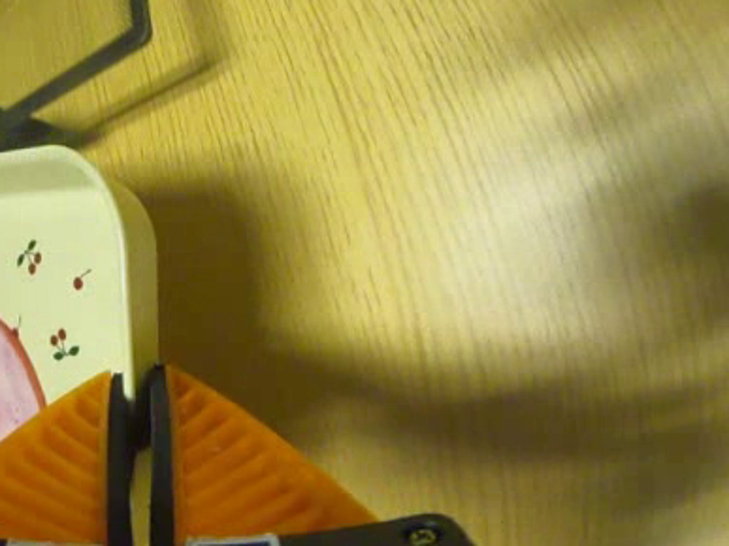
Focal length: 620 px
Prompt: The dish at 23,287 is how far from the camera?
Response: 0.173 m

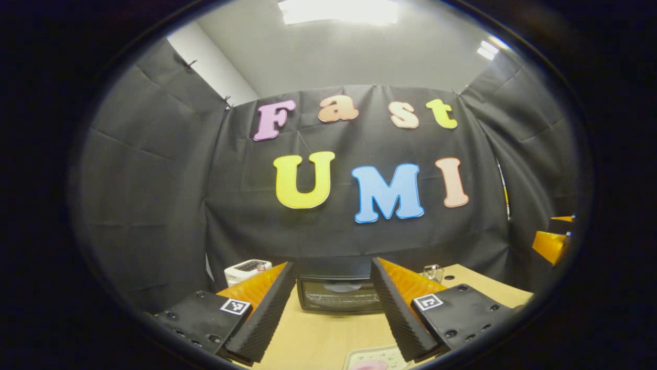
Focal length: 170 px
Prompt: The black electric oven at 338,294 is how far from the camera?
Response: 0.448 m

